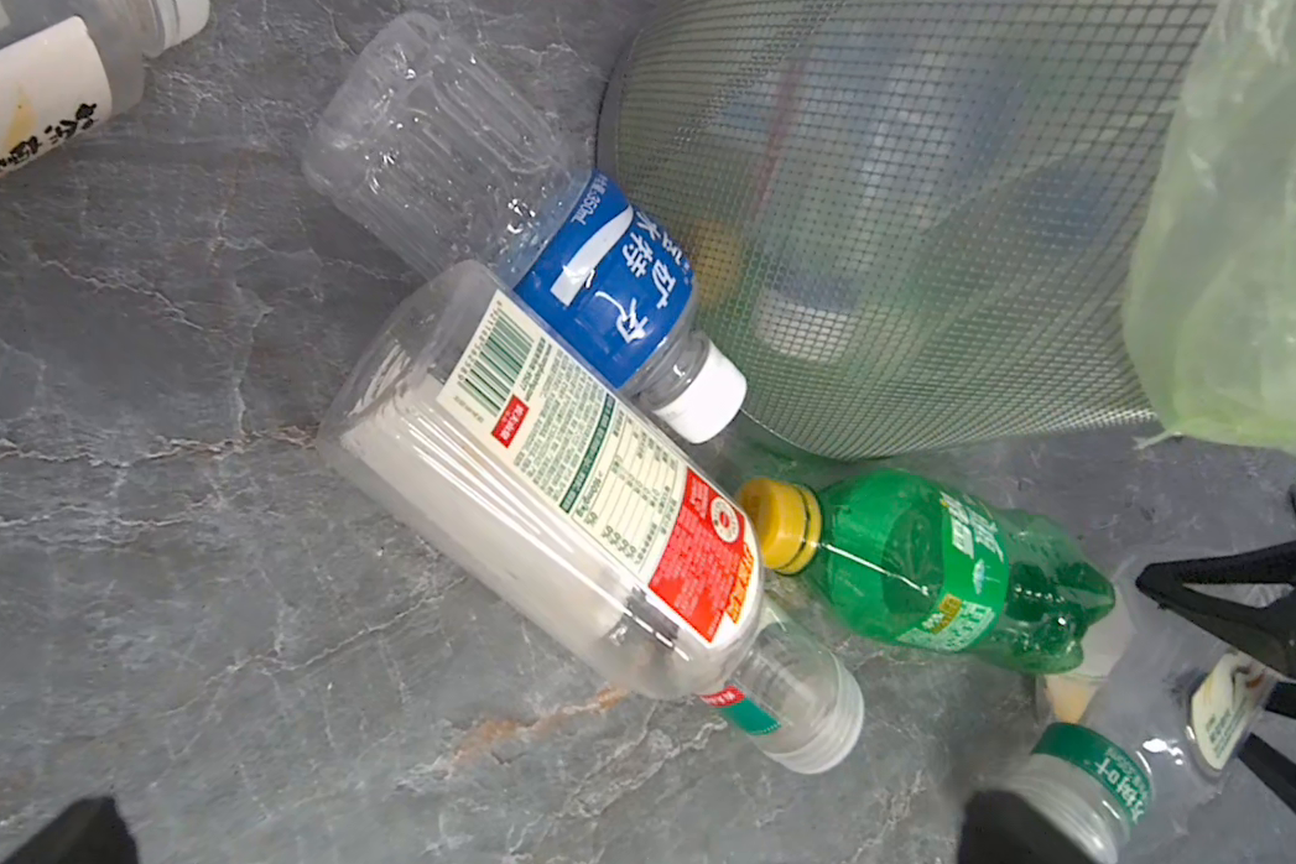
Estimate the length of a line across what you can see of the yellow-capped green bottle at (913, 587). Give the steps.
Physical size ≈ 5.7 cm
Opposite edges: (895, 644), (947, 489)
Size in pixels = √((947 − 895)² + (644 − 489)²) = 163 px
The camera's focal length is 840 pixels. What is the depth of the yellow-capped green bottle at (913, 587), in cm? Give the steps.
Depth = focal length × physical size ÷ size in pixels = 840 × 5.7 ÷ 163 = 29.4 cm
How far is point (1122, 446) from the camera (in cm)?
47.0
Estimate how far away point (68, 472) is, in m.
0.234
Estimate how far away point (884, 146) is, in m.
0.226
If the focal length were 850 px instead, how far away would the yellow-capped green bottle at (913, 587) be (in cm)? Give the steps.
Depth = focal length × physical size ÷ size in pixels = 850 × 5.7 ÷ 163 = 29.7 cm
